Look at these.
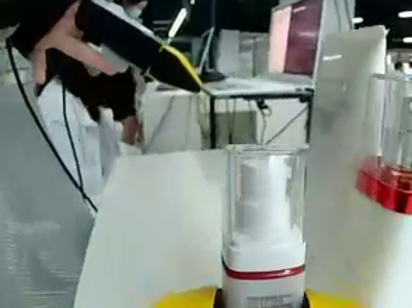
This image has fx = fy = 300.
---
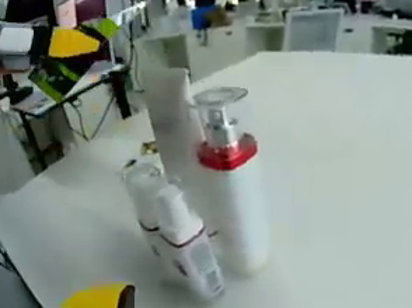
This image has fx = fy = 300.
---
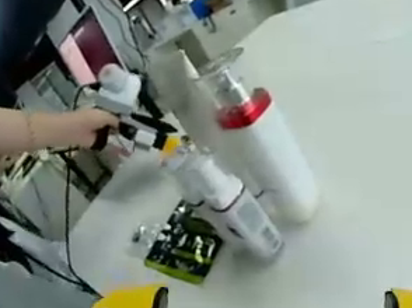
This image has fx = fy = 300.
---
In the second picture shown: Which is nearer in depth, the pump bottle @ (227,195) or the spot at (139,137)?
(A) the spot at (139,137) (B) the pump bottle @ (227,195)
(B)
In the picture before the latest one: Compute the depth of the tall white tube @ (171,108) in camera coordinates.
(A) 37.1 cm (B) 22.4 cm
(B)
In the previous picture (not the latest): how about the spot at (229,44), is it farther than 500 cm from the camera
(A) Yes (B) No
(B)
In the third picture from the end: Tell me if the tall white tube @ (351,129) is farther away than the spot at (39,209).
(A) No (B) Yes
(A)
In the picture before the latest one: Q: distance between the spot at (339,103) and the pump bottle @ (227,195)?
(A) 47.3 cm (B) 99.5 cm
(A)
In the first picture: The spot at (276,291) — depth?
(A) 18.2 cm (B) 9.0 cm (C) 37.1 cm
(B)
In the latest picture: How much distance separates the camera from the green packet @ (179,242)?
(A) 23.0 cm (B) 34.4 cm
(B)
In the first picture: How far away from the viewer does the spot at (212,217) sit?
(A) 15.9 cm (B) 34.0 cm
(B)
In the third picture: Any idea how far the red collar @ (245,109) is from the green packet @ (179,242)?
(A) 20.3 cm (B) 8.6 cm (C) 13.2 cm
(A)
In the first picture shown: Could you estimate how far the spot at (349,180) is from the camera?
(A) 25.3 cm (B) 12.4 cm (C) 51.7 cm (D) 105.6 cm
(B)
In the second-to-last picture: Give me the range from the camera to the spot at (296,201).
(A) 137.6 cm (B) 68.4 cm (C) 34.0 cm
(C)
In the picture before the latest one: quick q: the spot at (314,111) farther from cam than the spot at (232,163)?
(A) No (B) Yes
(B)
